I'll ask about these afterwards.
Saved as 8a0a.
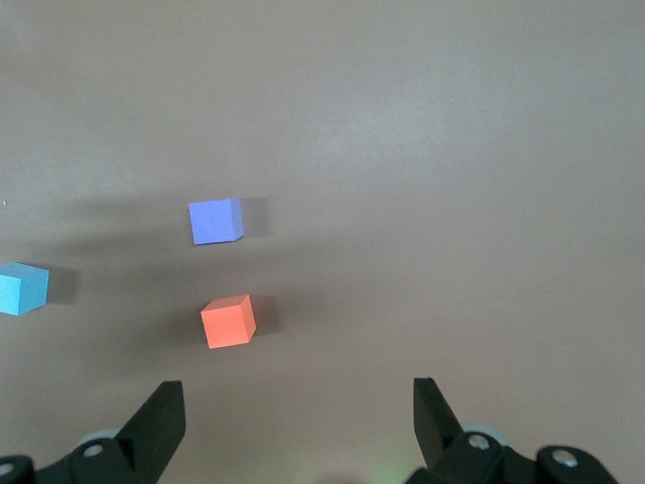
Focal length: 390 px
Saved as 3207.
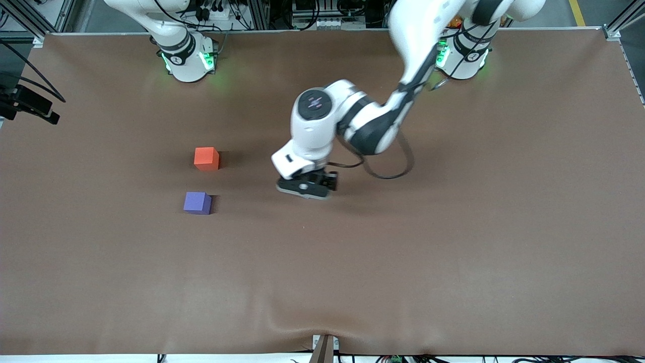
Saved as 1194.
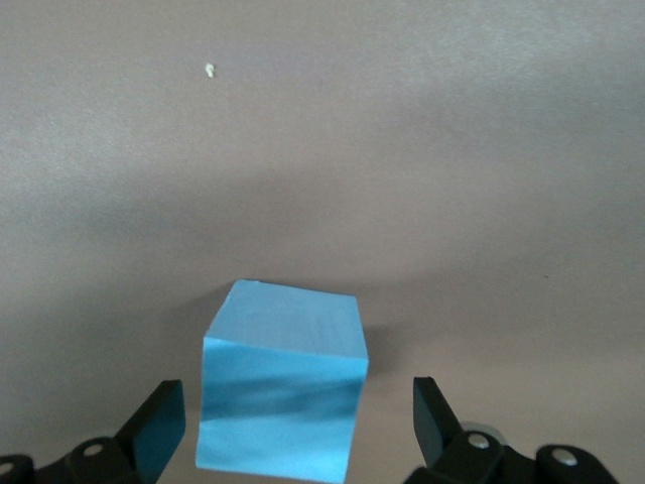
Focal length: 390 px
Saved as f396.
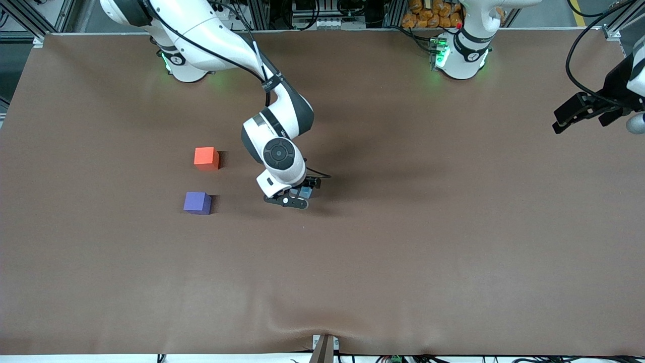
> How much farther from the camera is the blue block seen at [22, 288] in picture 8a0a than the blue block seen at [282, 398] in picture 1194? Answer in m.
0.451 m
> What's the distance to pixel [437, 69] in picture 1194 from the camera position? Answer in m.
0.170 m
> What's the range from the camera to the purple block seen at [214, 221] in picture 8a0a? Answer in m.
0.563 m
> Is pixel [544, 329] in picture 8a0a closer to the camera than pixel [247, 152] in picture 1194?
no
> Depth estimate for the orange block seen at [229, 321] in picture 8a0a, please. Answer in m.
0.588 m
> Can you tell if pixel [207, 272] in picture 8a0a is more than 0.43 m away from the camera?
yes
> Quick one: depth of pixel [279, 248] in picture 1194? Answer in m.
0.192 m
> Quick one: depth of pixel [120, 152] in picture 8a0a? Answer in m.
0.611 m
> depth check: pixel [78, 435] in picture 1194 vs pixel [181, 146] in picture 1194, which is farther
pixel [78, 435] in picture 1194
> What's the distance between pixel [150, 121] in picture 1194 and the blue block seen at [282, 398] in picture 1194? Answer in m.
0.131 m
